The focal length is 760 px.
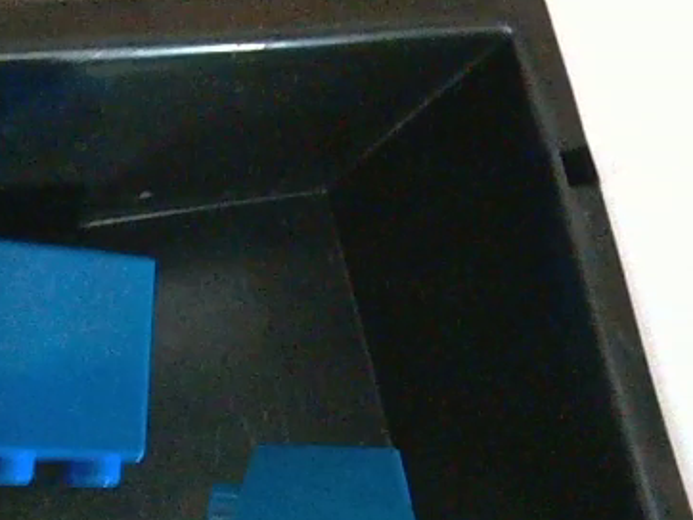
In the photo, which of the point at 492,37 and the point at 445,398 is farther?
the point at 445,398

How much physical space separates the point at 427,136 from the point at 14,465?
10.5cm

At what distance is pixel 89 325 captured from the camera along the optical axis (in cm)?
13.5

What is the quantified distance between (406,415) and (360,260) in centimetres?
4.0

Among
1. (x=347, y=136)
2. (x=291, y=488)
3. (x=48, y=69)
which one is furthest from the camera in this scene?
(x=347, y=136)

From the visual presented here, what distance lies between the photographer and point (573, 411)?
0.137 m

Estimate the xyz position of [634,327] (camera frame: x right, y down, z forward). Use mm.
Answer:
(48, 12, 133)

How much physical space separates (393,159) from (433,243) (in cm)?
2.3

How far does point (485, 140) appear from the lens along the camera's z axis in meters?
0.151

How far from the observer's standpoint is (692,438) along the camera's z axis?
0.435ft

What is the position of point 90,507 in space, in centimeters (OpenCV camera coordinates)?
(-5.5, 5.4, 15.5)

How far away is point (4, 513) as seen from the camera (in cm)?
14.7

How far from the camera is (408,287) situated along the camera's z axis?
17.8cm

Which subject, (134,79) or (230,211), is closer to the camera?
(134,79)

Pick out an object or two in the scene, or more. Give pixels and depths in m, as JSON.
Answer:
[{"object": "black rectangular open tray", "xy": [475, 278], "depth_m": 0.157}]

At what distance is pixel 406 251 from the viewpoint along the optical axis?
0.178 meters

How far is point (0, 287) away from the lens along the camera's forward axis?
13.0cm

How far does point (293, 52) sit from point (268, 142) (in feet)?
0.121
